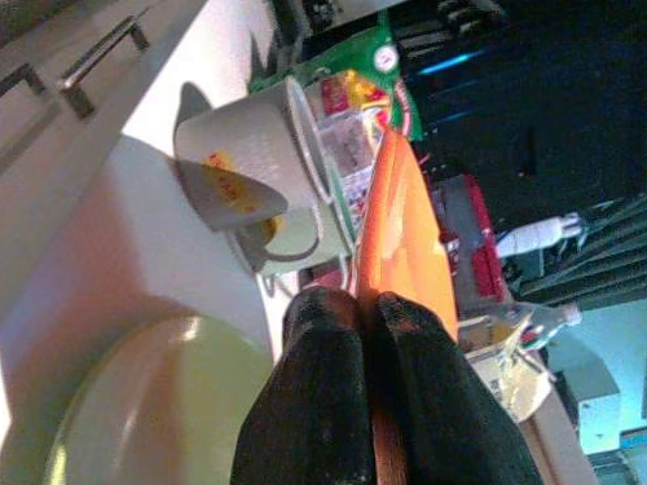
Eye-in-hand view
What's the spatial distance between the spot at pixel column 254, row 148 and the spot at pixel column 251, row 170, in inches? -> 0.5
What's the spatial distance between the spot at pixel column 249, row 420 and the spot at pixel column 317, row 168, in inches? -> 12.2
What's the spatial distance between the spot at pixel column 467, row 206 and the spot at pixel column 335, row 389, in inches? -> 25.0
